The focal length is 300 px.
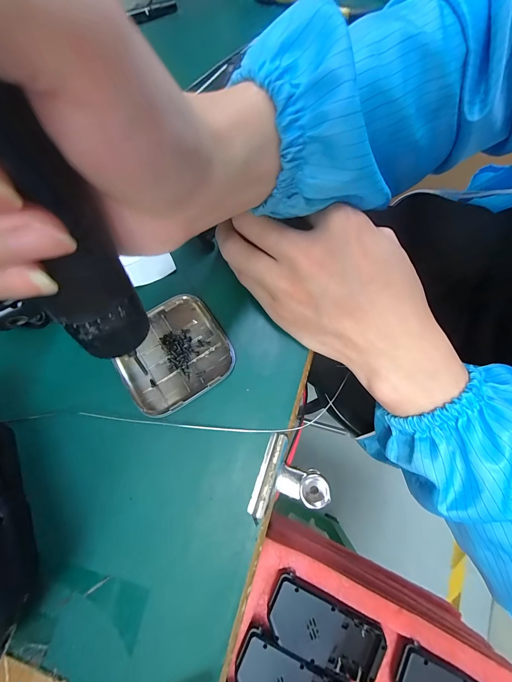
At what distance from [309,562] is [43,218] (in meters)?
0.374

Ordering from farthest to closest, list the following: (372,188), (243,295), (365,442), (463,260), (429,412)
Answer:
(365,442) → (463,260) → (243,295) → (429,412) → (372,188)

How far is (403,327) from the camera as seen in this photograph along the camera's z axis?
0.172 metres

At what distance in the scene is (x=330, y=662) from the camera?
0.947ft

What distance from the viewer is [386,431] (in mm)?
223

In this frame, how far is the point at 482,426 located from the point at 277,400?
0.385ft

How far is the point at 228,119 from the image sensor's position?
0.111 m

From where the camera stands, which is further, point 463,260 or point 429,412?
point 463,260

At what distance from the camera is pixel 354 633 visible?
0.296 meters

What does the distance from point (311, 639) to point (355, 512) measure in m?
0.430

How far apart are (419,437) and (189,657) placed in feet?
0.597

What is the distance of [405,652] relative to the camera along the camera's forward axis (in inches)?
11.48

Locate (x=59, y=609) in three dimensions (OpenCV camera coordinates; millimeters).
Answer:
(-115, 158, 176)

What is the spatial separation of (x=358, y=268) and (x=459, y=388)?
0.093 m

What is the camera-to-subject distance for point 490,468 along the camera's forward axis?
0.534ft

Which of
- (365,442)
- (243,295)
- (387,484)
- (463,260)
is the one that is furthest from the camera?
(387,484)

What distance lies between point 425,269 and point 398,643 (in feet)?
1.322

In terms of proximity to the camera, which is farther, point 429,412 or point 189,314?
point 189,314

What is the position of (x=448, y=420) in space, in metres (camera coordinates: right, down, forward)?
(0.113, 0.047, 0.176)

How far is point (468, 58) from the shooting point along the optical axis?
17.7 centimetres

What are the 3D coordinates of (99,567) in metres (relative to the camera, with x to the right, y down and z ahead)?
(-0.095, 0.137, 0.181)

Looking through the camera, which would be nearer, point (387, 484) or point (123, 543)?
point (123, 543)

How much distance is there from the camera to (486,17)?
171mm
